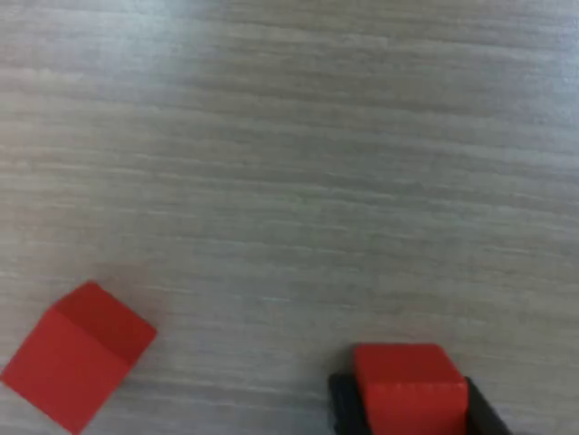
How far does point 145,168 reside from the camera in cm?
15.9

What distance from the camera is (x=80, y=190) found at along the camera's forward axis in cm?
16.1

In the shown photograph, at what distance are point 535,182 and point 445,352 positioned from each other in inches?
2.17

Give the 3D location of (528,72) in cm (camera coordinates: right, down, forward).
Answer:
(6.5, -4.0, 15.1)

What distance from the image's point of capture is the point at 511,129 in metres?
0.15

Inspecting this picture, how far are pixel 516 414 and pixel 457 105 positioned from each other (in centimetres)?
9.3

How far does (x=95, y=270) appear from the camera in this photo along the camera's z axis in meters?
0.17

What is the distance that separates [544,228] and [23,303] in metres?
0.15

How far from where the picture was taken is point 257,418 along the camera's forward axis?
6.69 inches

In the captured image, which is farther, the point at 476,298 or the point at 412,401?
the point at 476,298

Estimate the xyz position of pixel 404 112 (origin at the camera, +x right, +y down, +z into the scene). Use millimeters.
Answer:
(32, -30, 154)

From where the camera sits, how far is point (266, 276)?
0.16 meters

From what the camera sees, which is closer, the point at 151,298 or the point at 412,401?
the point at 412,401

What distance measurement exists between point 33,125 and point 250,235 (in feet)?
0.23

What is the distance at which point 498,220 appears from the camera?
158 mm

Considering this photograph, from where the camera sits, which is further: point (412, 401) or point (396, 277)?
point (396, 277)

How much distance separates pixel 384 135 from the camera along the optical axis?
15.5cm

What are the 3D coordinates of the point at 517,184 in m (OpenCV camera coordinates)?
(0.064, -0.010, 0.156)

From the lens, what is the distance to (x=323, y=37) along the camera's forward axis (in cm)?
15.2

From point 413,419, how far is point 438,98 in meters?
0.09

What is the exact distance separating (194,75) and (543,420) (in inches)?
5.63
